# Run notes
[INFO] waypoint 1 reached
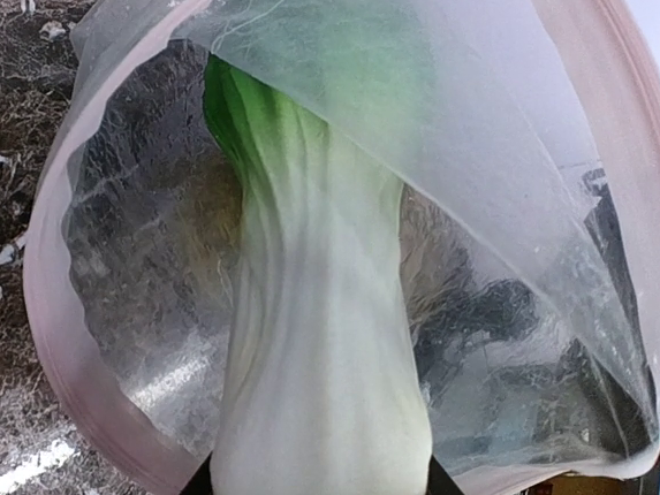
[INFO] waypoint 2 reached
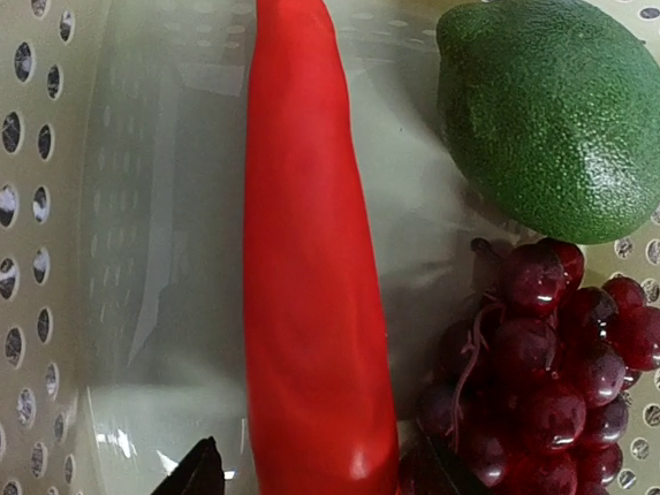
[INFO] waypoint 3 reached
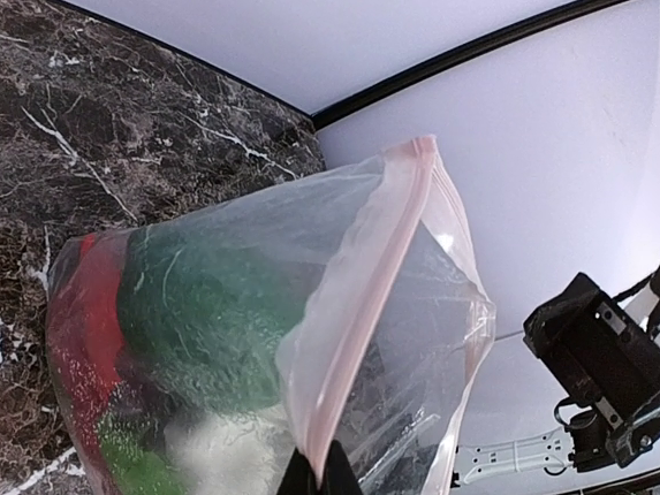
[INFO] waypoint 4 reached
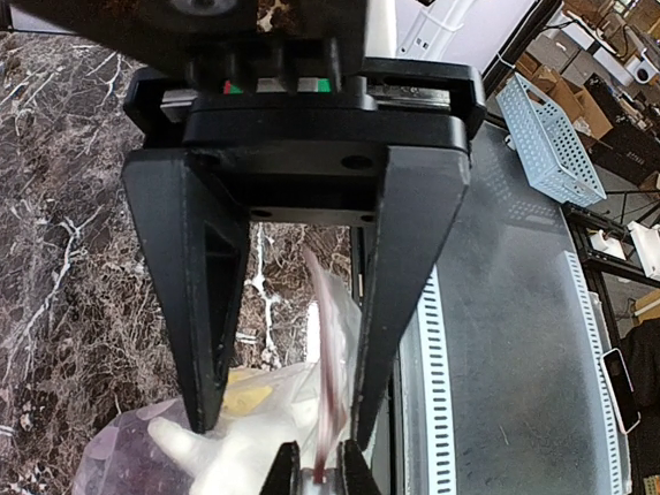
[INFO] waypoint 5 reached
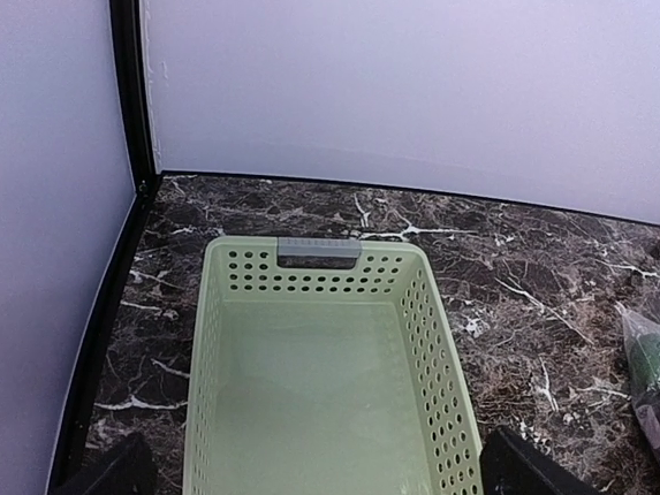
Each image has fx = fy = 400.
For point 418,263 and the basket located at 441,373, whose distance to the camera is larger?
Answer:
From the camera's viewpoint, the farther of point 418,263 and the basket located at 441,373 is point 418,263.
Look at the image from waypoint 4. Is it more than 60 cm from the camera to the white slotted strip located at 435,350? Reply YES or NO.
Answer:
NO
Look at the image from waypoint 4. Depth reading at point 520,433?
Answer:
In camera coordinates, point 520,433 has a depth of 44.4 cm.
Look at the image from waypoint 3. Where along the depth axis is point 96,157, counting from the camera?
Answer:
Seen from the camera, point 96,157 lies at a depth of 35.1 cm.
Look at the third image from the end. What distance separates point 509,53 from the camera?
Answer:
Point 509,53 has a depth from the camera of 74.6 cm.
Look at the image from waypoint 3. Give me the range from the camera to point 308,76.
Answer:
The distance between the lens and point 308,76 is 75.7 cm.
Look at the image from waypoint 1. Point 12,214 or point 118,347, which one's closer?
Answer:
When point 118,347 and point 12,214 are compared by distance to the camera, the closer is point 12,214.
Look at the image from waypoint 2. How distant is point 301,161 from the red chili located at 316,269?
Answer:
The distance separating the red chili located at 316,269 and point 301,161 is roughly 2.0 cm.
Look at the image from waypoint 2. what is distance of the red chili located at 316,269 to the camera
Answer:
The red chili located at 316,269 appears at a camera distance of 6.9 cm.
